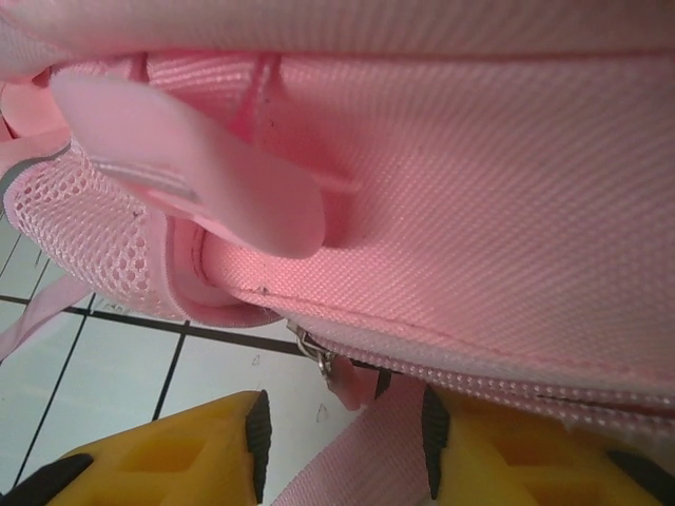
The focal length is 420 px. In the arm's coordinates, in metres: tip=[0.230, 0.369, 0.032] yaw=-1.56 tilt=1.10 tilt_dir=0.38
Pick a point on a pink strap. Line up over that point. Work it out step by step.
Pink strap: pixel (359, 465)
Where the gripper would land: (388, 421)
Gap right in the image: about -0.009 m
Gap up in the image: about -0.010 m
Image right, in the arm's axes = (cos(yaw), sin(yaw)) = (cos(-1.56), sin(-1.56)) = (0.011, -1.000)
Image up, in the arm's axes = (-sin(yaw), cos(yaw)) = (1.000, 0.011)
Move = gap right * image right + gap up * image up = -0.009 * (0.011, -1.000) + (-0.010) * (1.000, 0.011) = (-0.010, 0.009) m
New position = tip + move = (0.230, 0.369) + (-0.010, 0.009) = (0.220, 0.378) m
Length of the move = sqrt((-0.010)^2 + 0.009^2) = 0.013 m
Lined up already (within 0.02 m)? 0.013 < 0.02, so yes
